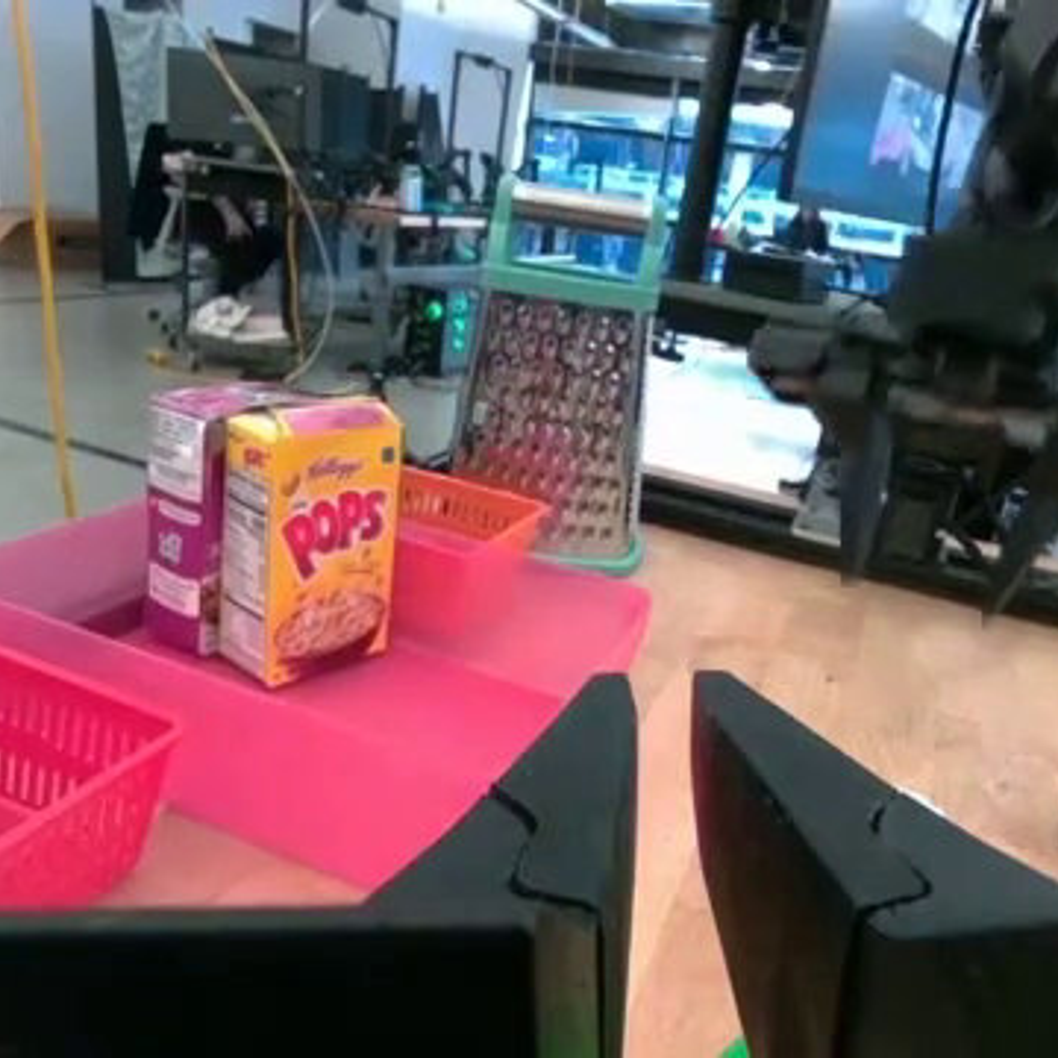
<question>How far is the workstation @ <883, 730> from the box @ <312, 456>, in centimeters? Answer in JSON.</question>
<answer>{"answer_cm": 31.5}</answer>
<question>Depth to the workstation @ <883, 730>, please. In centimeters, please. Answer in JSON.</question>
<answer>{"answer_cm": 49.2}</answer>
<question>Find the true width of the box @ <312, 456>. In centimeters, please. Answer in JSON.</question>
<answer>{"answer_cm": 8.1}</answer>
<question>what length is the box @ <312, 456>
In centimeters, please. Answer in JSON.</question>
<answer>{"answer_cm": 12.8}</answer>
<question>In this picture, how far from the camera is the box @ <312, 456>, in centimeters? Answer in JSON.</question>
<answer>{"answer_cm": 41.9}</answer>
